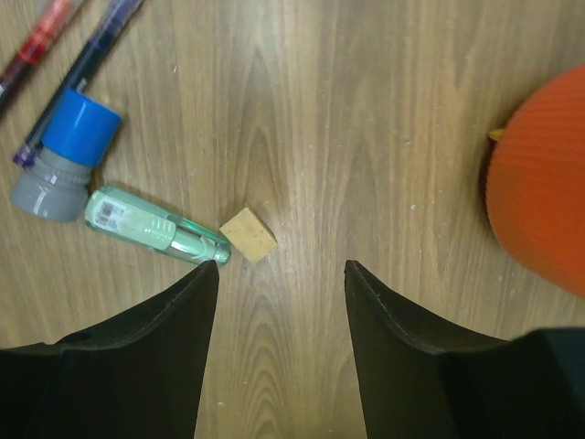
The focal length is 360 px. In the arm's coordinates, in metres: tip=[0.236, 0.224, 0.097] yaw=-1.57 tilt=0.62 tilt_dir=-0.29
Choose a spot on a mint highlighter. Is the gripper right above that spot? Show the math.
Mint highlighter: pixel (155, 224)
Where the gripper would land: (259, 220)
Gap right in the image ≈ -0.061 m
Gap up in the image ≈ 0.002 m
Image right, in the arm's axes = (cos(yaw), sin(yaw)) = (cos(-1.57), sin(-1.57)) = (0.001, -1.000)
Image up, in the arm's axes = (-sin(yaw), cos(yaw)) = (1.000, 0.001)
Move = gap right × image right + gap up × image up = -0.061 × (0.001, -1.000) + 0.002 × (1.000, 0.001) = (0.002, 0.061) m
Goal = tip + move = (0.236, 0.224) + (0.002, 0.061) = (0.238, 0.285) m
Length of the move = √(0.002² + 0.061²) = 0.061 m
Lined up (within 0.02 m)? 0.061 ≥ 0.02, so no
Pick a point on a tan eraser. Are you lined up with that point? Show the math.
Tan eraser: pixel (248, 235)
Where the gripper would land: (259, 220)
Gap right in the image ≈ -0.007 m
Gap up in the image ≈ -0.009 m
Image right, in the arm's axes = (cos(yaw), sin(yaw)) = (cos(-1.57), sin(-1.57)) = (0.001, -1.000)
Image up, in the arm's axes = (-sin(yaw), cos(yaw)) = (1.000, 0.001)
Move = gap right × image right + gap up × image up = -0.007 × (0.001, -1.000) + (-0.009) × (1.000, 0.001) = (-0.009, 0.007) m
Goal = tip + move = (0.236, 0.224) + (-0.009, 0.007) = (0.227, 0.231) m
Length of the move = √((-0.009)² + 0.007²) = 0.011 m
Lined up (within 0.02 m)? 0.011 < 0.02, so yes
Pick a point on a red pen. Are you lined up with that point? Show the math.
Red pen: pixel (37, 41)
Where the gripper would land: (259, 220)
Gap right in the image ≈ -0.108 m
Gap up in the image ≈ 0.099 m
Image right, in the arm's axes = (cos(yaw), sin(yaw)) = (cos(-1.57), sin(-1.57)) = (0.001, -1.000)
Image up, in the arm's axes = (-sin(yaw), cos(yaw)) = (1.000, 0.001)
Move = gap right × image right + gap up × image up = -0.108 × (0.001, -1.000) + 0.099 × (1.000, 0.001) = (0.099, 0.108) m
Goal = tip + move = (0.236, 0.224) + (0.099, 0.108) = (0.335, 0.332) m
Length of the move = √(0.099² + 0.108²) = 0.147 m
Lined up (within 0.02 m)? 0.147 ≥ 0.02, so no
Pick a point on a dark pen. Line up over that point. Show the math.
Dark pen: pixel (91, 55)
Where the gripper would land: (259, 220)
Gap right in the image ≈ -0.084 m
Gap up in the image ≈ 0.093 m
Image right, in the arm's axes = (cos(yaw), sin(yaw)) = (cos(-1.57), sin(-1.57)) = (0.001, -1.000)
Image up, in the arm's axes = (-sin(yaw), cos(yaw)) = (1.000, 0.001)
Move = gap right × image right + gap up × image up = -0.084 × (0.001, -1.000) + 0.093 × (1.000, 0.001) = (0.093, 0.084) m
Goal = tip + move = (0.236, 0.224) + (0.093, 0.084) = (0.329, 0.308) m
Length of the move = √(0.093² + 0.084²) = 0.125 m
Lined up before the move (within 0.02 m)? 0.125 ≥ 0.02, so no
